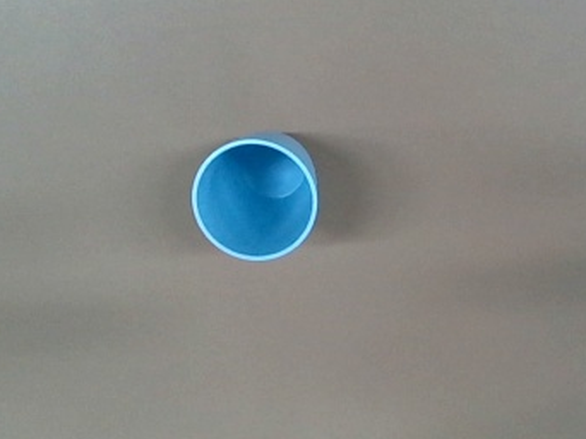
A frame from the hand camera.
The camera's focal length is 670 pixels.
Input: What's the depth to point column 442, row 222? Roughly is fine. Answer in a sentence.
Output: The camera sees point column 442, row 222 at a depth of 52 centimeters.
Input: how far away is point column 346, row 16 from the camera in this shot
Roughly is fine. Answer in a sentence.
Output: Seen from the camera, point column 346, row 16 lies at a depth of 48 centimeters.
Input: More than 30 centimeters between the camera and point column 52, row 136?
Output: yes
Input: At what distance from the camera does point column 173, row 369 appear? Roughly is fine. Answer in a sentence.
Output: In this image, the depth of point column 173, row 369 is roughly 58 centimeters.
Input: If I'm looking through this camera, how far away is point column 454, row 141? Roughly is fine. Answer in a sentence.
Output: By my estimate, point column 454, row 141 is 50 centimeters from the camera.
